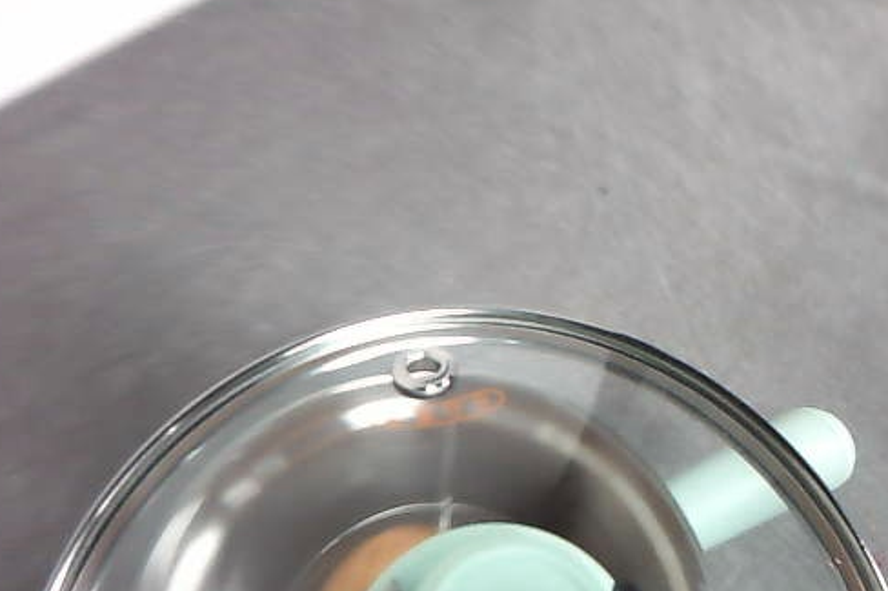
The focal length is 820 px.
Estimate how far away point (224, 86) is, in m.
0.497
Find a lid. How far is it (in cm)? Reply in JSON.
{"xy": [479, 464], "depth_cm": 18.1}
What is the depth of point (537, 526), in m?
0.182
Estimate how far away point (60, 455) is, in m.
0.378
